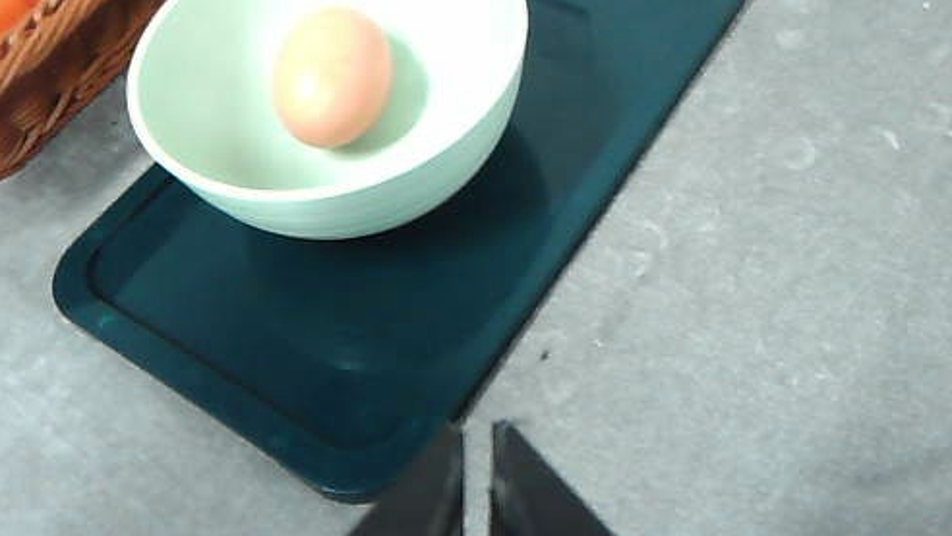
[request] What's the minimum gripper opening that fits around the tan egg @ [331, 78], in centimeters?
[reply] 4.5 centimeters
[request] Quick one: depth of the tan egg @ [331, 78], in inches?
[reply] 12.2 inches
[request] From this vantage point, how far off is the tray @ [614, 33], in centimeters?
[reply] 35.2 centimeters
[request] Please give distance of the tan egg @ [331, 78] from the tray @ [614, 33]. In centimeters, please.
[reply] 11.8 centimeters
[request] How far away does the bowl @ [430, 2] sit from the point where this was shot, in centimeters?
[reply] 33.0 centimeters
